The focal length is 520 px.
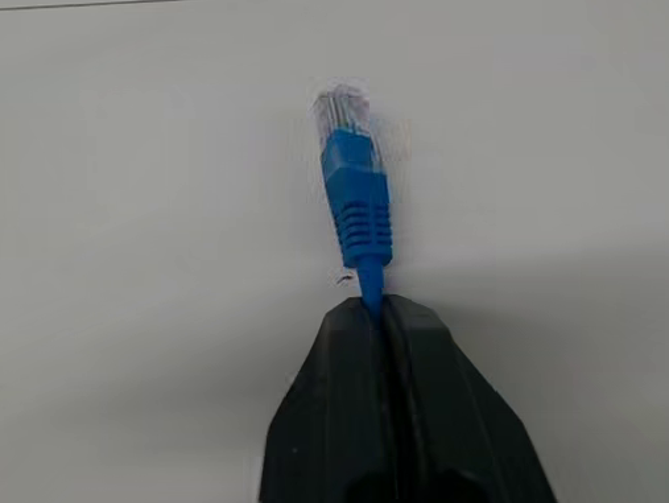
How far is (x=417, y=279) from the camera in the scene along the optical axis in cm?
11.1

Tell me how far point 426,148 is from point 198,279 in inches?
2.40

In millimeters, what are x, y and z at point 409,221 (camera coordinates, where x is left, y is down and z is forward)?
(-17, -7, 117)

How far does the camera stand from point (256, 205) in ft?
0.39

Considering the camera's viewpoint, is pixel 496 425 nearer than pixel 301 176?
Yes

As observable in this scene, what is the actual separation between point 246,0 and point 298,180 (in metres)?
0.07

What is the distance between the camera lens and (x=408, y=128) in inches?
5.00

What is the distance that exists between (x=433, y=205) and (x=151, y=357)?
2.71 inches

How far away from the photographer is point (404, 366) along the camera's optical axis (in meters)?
0.07

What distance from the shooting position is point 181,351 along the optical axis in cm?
10.4

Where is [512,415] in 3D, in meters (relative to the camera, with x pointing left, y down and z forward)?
(-0.023, 0.021, 0.066)

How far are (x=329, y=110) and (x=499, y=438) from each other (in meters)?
0.08

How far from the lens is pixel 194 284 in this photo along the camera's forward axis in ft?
0.36

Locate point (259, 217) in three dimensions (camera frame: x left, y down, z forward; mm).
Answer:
(17, -8, 117)

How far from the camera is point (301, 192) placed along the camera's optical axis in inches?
4.72

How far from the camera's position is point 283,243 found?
4.50 inches

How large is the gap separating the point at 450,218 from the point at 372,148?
0.081 feet

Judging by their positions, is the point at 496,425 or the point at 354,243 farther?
the point at 354,243

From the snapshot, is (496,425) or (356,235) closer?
(496,425)

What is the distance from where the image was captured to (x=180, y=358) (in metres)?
0.10
